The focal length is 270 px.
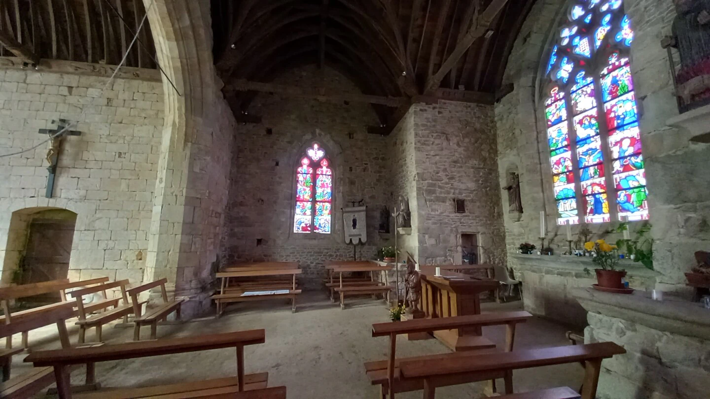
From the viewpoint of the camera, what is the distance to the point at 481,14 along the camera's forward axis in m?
4.16

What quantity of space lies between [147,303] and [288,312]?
2161 millimetres

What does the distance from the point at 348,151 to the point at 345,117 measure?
1.06m

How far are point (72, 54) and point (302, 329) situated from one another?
667 centimetres

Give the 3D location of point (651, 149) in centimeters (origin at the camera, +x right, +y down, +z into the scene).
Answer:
(301, -50, 277)

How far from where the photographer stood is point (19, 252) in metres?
4.82

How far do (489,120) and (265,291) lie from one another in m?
6.28

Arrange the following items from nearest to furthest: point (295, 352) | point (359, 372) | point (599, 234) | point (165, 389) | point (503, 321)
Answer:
point (165, 389) < point (503, 321) < point (359, 372) < point (295, 352) < point (599, 234)

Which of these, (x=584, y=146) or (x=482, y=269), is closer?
(x=584, y=146)

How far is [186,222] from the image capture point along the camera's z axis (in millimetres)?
4664

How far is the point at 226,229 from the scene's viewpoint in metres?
6.54

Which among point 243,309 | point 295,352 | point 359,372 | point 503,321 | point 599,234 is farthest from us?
point 243,309

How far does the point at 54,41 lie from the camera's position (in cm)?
504

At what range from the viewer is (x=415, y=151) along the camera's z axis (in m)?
6.00

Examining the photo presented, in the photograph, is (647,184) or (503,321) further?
(647,184)

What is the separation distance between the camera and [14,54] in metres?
4.95

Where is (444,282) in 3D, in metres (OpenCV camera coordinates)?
(1.04, 0.97, 3.16)

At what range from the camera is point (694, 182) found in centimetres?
245

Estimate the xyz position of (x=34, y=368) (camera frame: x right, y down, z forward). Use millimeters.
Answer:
(-3095, 1637, 2625)

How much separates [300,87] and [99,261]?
4.95 meters

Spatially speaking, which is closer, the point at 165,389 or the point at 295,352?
the point at 165,389

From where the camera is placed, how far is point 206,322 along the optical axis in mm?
4195

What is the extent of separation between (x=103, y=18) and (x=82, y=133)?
2.14 metres
